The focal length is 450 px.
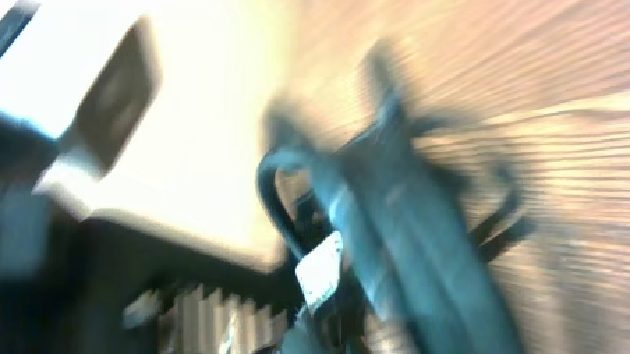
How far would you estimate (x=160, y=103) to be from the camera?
83.1 cm

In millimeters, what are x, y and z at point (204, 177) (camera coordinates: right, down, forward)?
(-207, 2, 863)

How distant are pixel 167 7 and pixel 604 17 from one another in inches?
29.48

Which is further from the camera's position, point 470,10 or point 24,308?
point 470,10

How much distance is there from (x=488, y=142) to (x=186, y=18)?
2.252ft

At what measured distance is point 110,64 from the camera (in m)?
0.131

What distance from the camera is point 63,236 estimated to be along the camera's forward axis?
9.7 centimetres

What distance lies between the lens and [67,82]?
0.123 m

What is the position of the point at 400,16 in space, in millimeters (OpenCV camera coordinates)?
(100, -187, 525)

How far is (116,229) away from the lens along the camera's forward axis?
0.109 meters

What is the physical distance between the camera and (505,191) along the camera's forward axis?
29.7 centimetres

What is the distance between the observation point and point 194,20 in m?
0.853

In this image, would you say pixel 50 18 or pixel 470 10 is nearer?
pixel 50 18

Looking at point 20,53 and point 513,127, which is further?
point 513,127

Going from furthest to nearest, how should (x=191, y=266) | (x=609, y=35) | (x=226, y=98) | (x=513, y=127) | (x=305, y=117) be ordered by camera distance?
(x=226, y=98), (x=305, y=117), (x=513, y=127), (x=609, y=35), (x=191, y=266)

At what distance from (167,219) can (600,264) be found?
74.0 centimetres

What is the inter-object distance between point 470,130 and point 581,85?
97 millimetres

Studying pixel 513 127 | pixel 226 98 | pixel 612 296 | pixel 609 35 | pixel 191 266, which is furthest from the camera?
pixel 226 98

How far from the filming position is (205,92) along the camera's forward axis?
863 mm

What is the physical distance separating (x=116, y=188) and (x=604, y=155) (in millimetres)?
757

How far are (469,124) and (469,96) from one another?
2.6 cm

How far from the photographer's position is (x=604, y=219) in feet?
0.742

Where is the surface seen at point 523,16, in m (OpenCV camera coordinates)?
(0.153, -0.118, 0.325)
